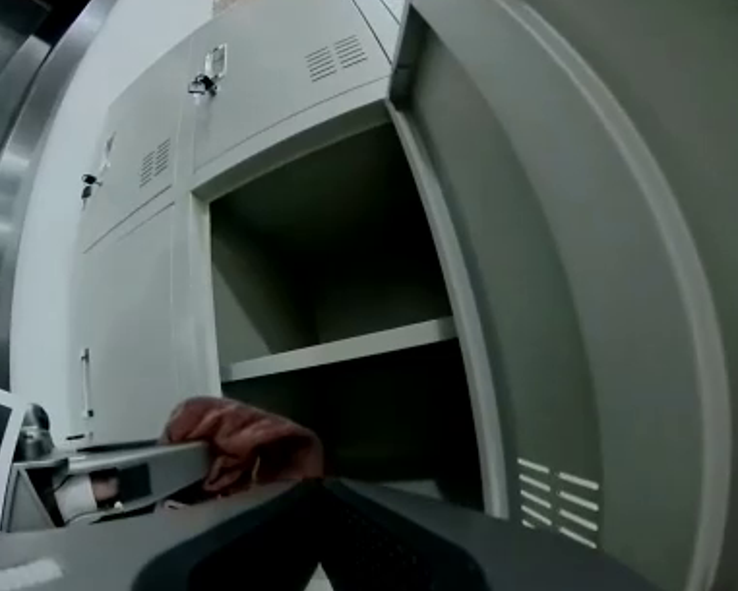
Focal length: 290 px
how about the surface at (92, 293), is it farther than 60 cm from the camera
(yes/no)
No
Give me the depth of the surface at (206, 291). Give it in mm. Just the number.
288
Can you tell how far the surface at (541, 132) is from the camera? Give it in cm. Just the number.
11.0
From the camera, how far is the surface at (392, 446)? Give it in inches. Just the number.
20.3
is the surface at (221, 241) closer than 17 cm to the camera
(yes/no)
No
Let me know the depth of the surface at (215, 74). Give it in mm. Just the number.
360
